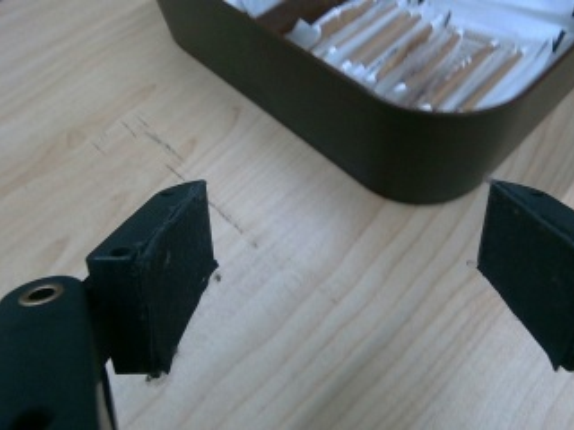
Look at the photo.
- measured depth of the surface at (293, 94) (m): 0.19
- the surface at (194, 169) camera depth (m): 0.22
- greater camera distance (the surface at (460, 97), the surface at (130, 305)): surface at (460, 97)
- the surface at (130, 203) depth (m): 0.21
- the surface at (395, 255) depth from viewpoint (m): 0.18
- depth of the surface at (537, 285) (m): 0.08
